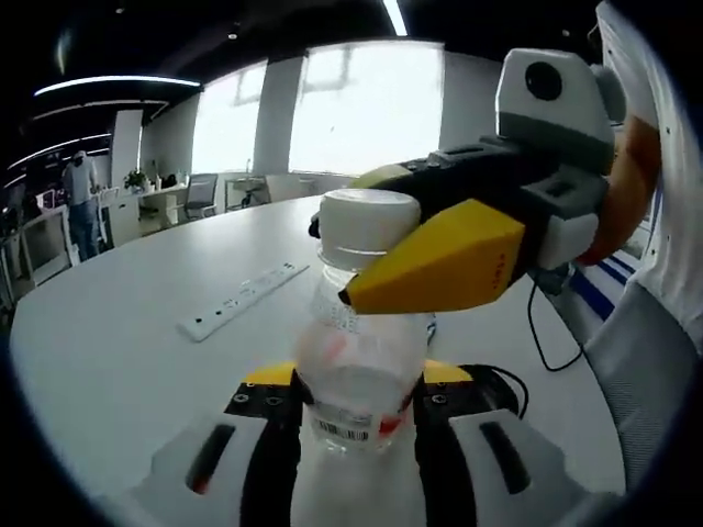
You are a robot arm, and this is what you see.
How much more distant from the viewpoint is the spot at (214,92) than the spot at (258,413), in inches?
101.5
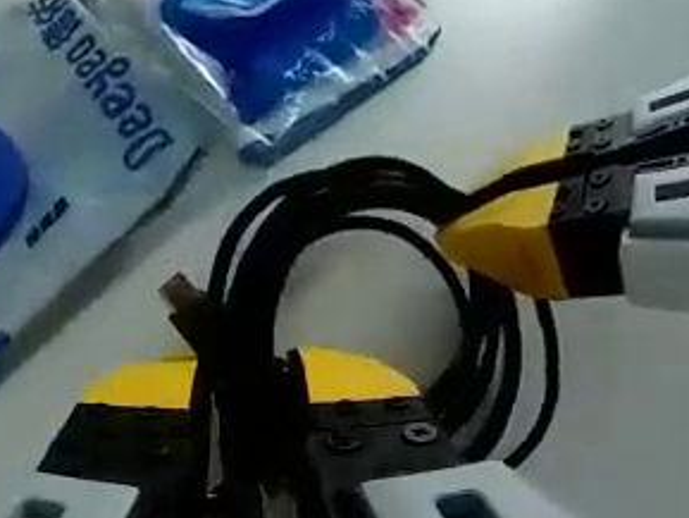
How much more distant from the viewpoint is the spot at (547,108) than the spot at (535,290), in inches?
4.2
